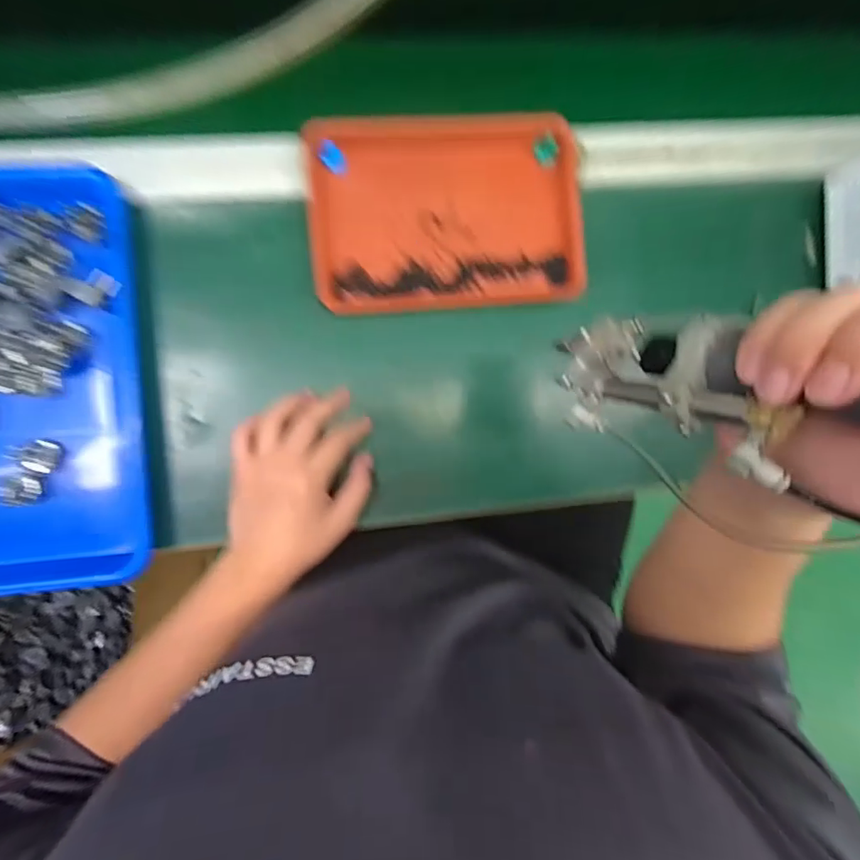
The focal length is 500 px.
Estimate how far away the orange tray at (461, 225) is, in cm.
44.1
